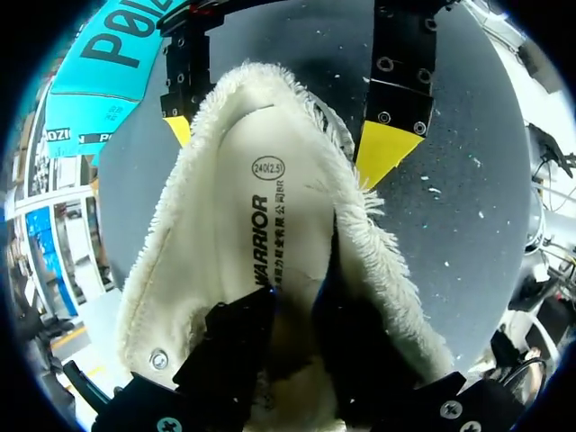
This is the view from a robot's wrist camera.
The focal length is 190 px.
Which is nearer to us in this shot, pixel [137, 193] or pixel [402, 222]?
Comparing pixel [137, 193] and pixel [402, 222], the smaller distance from the camera belongs to pixel [402, 222].
Which is nearer to us in this shot, pixel [277, 287] or pixel [189, 107]?
Comparing pixel [277, 287] and pixel [189, 107], the smaller distance from the camera belongs to pixel [189, 107].
Which is nearer to us in this shot, pixel [311, 245] or pixel [148, 158]?
Comparing pixel [311, 245] and pixel [148, 158], the smaller distance from the camera belongs to pixel [311, 245].
Along the viewing direction, how far away is pixel [281, 133]?
In this image, the depth of pixel [281, 133] is roughly 3.2 inches.
Measure the straight-line distance from pixel [311, 245] to pixel [281, 133].
Between pixel [311, 245] and pixel [281, 133], the distance is 2.2 inches.
Using depth, how far is pixel [189, 107] from pixel [148, 158]?
Measured point to point, pixel [189, 107] and pixel [148, 158] are 4.7 inches apart.
